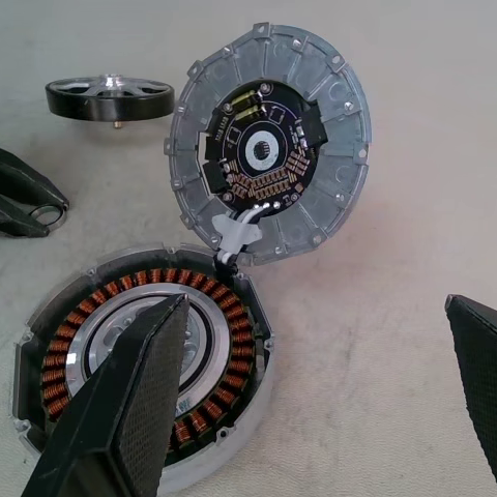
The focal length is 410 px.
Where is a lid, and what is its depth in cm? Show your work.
Location: (268, 142)
Opposite edges: (239, 38), (299, 253)
Span in the image = √((299 − 239)² + (253 − 38)²) = 223 px
Actual span ≈ 8.1 cm
Distance = focal length × actual span ÷ span in the image = 410 × 8.1 ÷ 223 = 14.9 cm
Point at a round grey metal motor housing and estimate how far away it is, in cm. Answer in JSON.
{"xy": [289, 56], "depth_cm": 14.0}
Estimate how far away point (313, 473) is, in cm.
13.5
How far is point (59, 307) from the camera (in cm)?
15.0
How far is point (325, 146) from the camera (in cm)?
13.9
